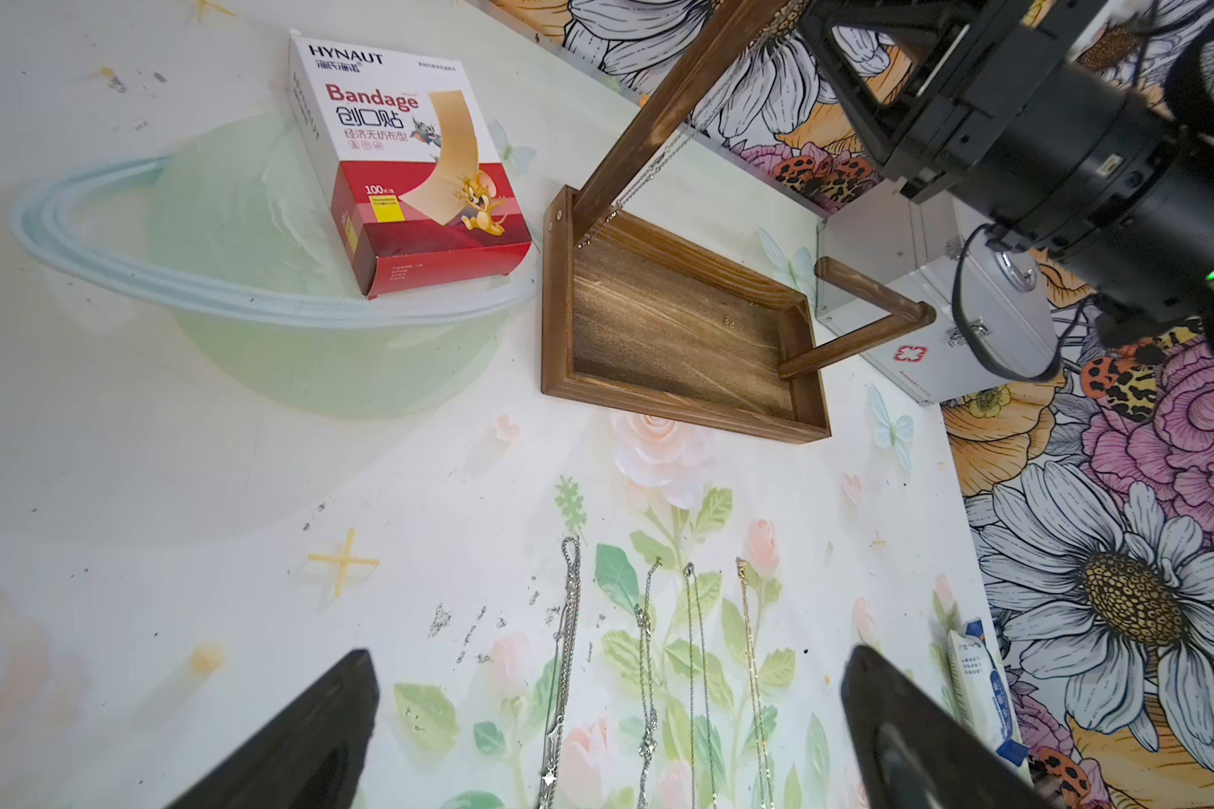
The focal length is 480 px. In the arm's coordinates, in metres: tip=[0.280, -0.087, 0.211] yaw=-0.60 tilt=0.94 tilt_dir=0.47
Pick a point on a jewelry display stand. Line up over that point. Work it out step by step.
Jewelry display stand: pixel (680, 337)
Going straight down, the gripper lands at: (406, 613)
Offset right in the image ~ 0.211 m
Offset up in the image ~ 0.214 m
Image right, in the arm's axes = (cos(yaw), sin(yaw)) = (cos(-0.60), sin(-0.60)) = (0.825, -0.565)
Image up, in the arm's axes = (-sin(yaw), cos(yaw)) = (0.565, 0.825)
Move = offset right * image right + offset up * image up = 0.211 * (0.825, -0.565) + 0.214 * (0.565, 0.825) = (0.295, 0.057) m
Goal = tip + move = (0.280, -0.087) + (0.295, 0.057) = (0.575, -0.030) m
Distance to move = sqrt(0.295**2 + 0.057**2) = 0.300 m
Lined up before moving (within 0.02 m)? 0.300 >= 0.02, so no
